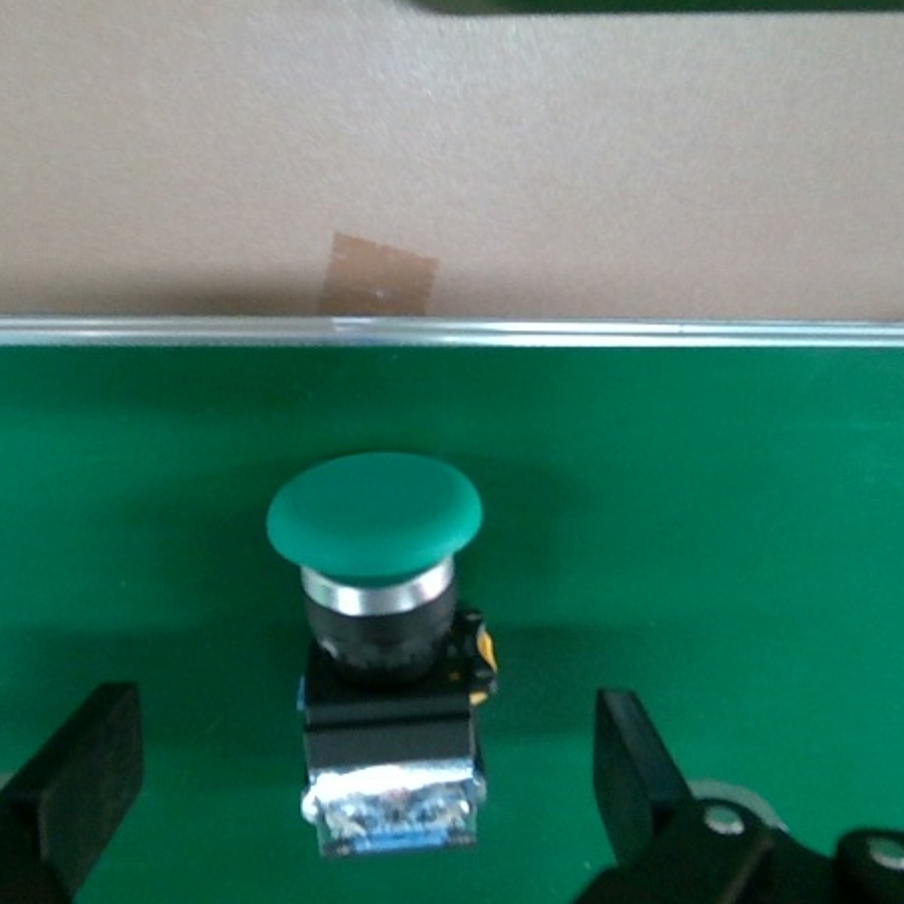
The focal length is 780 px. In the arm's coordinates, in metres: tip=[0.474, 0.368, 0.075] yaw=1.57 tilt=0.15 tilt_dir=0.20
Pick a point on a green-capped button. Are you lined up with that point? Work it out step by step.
Green-capped button: at (373, 626)
Where the gripper would land: (374, 708)
Gap right in the picture ≈ 0.001 m
Gap up in the picture ≈ 0.027 m
Picture right, in the arm's axes = (cos(yaw), sin(yaw)) = (cos(1.57), sin(1.57)) = (0.001, 1.000)
Picture up, in the arm's axes = (-sin(yaw), cos(yaw)) = (-1.000, 0.001)
Move = gap right × picture right + gap up × picture up = 0.001 × (0.001, 1.000) + 0.027 × (-1.000, 0.001) = (-0.027, 0.001) m
Goal = tip + move = (0.474, 0.368) + (-0.027, 0.001) = (0.447, 0.369) m
Distance to move = √((-0.027)² + 0.001²) = 0.027 m
Lined up (within 0.02 m)? 0.027 ≥ 0.02, so no
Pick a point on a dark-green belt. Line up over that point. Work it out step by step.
Dark-green belt: at (820, 544)
Where the gripper would land: (374, 708)
Gap right in the picture ≈ 0.098 m
Gap up in the picture ≈ 0.030 m
Picture right, in the arm's axes = (cos(yaw), sin(yaw)) = (cos(1.57), sin(1.57)) = (0.001, 1.000)
Picture up, in the arm's axes = (-sin(yaw), cos(yaw)) = (-1.000, 0.001)
Move = gap right × picture right + gap up × picture up = 0.098 × (0.001, 1.000) + 0.030 × (-1.000, 0.001) = (-0.030, 0.098) m
Goal = tip + move = (0.474, 0.368) + (-0.030, 0.098) = (0.444, 0.466) m
Distance to move = √((-0.030)² + 0.098²) = 0.102 m
Lined up to begin with (within 0.02 m)? 0.102 ≥ 0.02, so no
